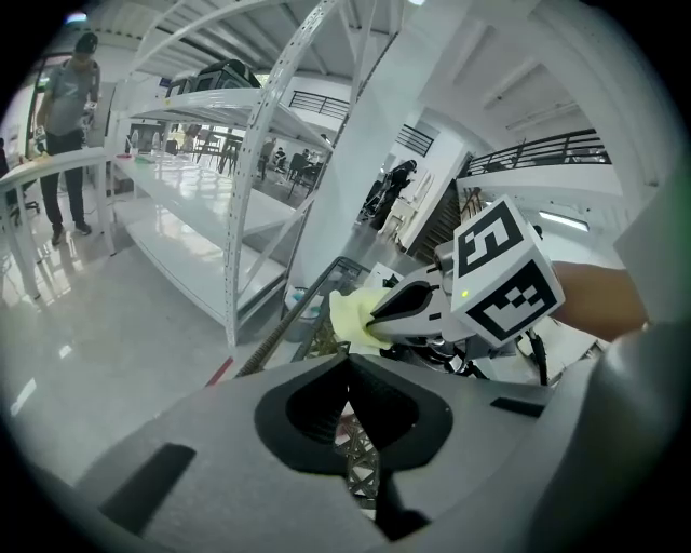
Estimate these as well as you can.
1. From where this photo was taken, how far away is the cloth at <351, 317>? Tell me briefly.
The range from the camera to the cloth at <351, 317> is 9 in.
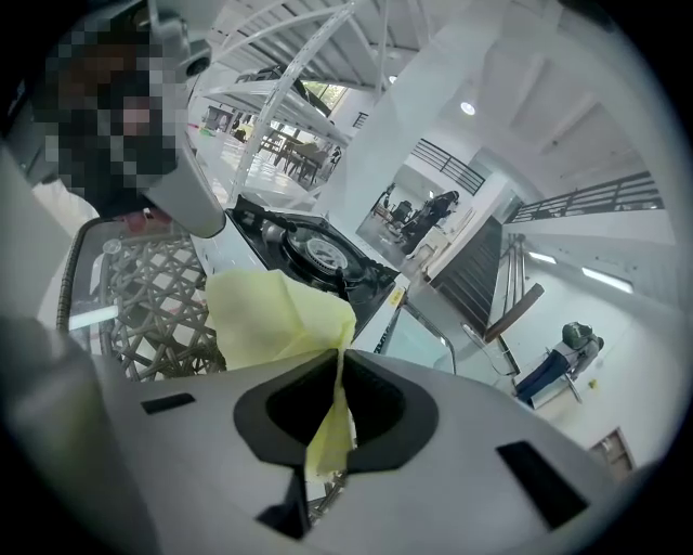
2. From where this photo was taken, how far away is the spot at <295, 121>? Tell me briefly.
The range from the camera to the spot at <295, 121> is 38 in.
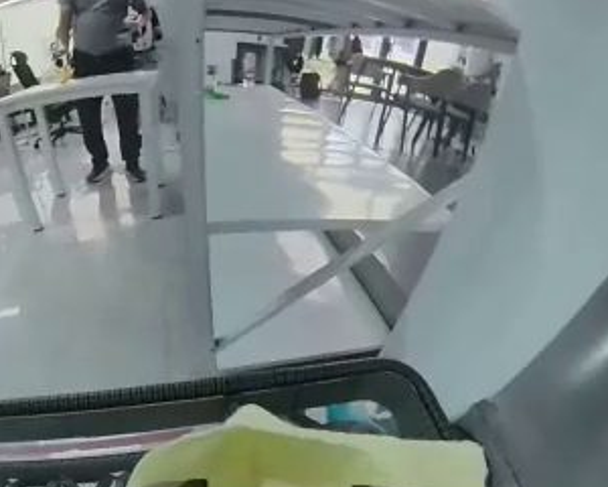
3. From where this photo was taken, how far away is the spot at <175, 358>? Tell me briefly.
The range from the camera to the spot at <175, 358> is 37 in.
